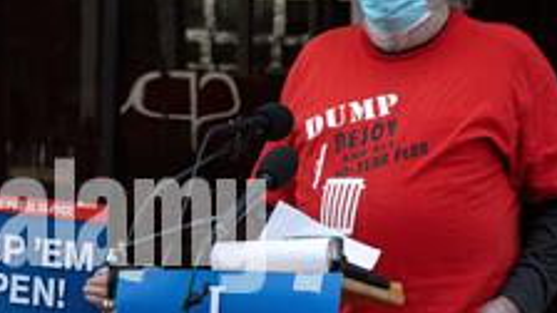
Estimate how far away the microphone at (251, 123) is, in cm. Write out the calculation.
Edge pixels: (221, 136), (289, 109)
True size across the view ~ 12.8 cm
Size in the image = sqrt((289 - 221)**2 + (136 - 109)**2) = 73 px
Focal length ~ 1960 px
Depth = focal length * true size / size in the image = 1960 * 12.8 / 73 = 343.7 cm
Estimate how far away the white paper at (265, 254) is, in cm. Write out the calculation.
Edge pixels: (209, 256), (338, 256)
True size across the view ~ 21.4 cm
Size in the image = 338 - 209 = 129 px
Depth = focal length * true size / size in the image = 1960 * 21.4 / 129 = 325.1 cm
